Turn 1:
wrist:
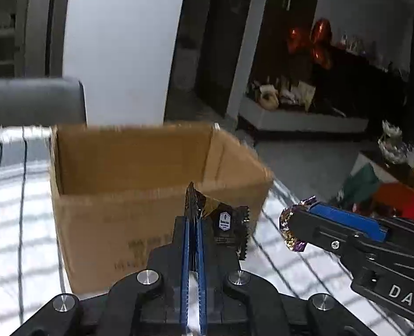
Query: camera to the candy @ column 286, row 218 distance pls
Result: 172 mm
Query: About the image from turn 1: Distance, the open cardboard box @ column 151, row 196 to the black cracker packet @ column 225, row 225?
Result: 95 mm
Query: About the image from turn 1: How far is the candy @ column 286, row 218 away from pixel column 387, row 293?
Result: 91 mm
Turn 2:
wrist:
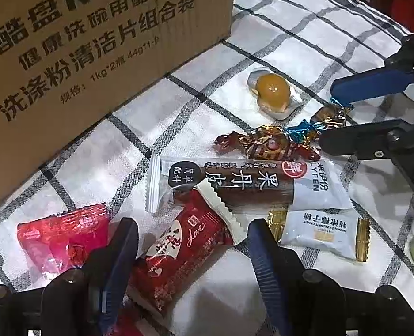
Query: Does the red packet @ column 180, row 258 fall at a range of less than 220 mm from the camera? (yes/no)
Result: yes
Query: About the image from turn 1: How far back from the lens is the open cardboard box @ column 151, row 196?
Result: 233 mm
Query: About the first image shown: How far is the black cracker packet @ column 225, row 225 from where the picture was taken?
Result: 160 mm
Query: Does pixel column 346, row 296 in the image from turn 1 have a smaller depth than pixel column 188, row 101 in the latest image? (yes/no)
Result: no
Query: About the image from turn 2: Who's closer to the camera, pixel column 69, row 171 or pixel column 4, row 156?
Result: pixel column 4, row 156
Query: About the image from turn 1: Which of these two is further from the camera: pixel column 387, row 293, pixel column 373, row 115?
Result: pixel column 373, row 115
